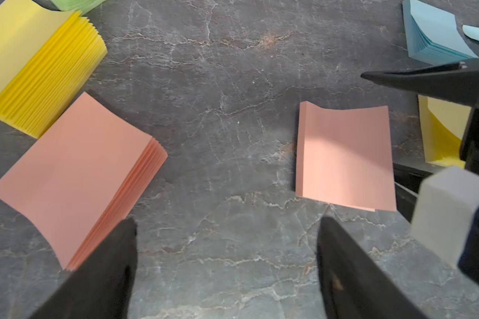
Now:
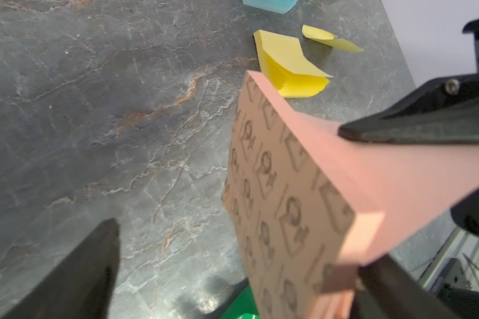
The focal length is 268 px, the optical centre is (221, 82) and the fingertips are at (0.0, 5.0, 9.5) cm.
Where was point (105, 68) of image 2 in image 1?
[278, 100]
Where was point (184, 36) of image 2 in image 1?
[344, 82]
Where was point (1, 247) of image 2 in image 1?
[198, 217]
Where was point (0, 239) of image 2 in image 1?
[198, 211]
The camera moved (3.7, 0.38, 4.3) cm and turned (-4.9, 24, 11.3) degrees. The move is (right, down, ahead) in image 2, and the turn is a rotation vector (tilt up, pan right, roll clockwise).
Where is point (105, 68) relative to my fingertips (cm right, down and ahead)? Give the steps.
Same point in image 1: (278, 100)
Lens distortion: small
Corrected for the turn = (278, 100) rotated by (4.9, -24, -11.3) degrees = (165, 77)
Disparity in x = 165 - 105 = 60 px
Pixels from centre = 165 - 221 = -56 px
Depth = (focal length · move right - pixels from centre · move ahead) / disparity = (268 · 3.7 - (-56) · 4.3) / 60 = (991.6 - (-240.8)) / 60 = 1232.4 / 60 = 20.5 cm
Right of the camera = (x - centre x) · depth / focal length = (105 - 221) · 20.5 / 268 = -8.9 cm
Down from the camera = (y - centre y) · depth / focal length = (68 - 82) · 20.5 / 268 = -1.1 cm
From the fingertips = (right, down, depth) - fingertips = (-8.9, -1.1, 20.5) - (0.0, 5.0, 9.5) = (-8.9, -6.1, 11.0) cm
Between the fingers? no
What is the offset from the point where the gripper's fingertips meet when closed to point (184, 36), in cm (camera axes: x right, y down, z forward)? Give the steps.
Same point in image 1: (344, 82)
Lens distortion: small
Corrected for the turn = (344, 82) rotated by (4.9, -24, -11.3) degrees = (221, 48)
Disparity in x = 221 - 184 = 37 px
Pixels from centre = 221 - 221 = 0 px
Depth = (focal length · move right - pixels from centre · move ahead) / disparity = (268 · 3.7 - 0 · 4.3) / 37 = (991.6 - 0) / 37 = 991.6 / 37 = 26.8 cm
Right of the camera ≈ -3.7 cm
Down from the camera ≈ -4.3 cm
From the fingertips = (right, down, depth) - fingertips = (-3.7, -4.3, 26.8) - (0.0, 5.0, 9.5) = (-3.7, -9.3, 17.3) cm
Between the fingers? no
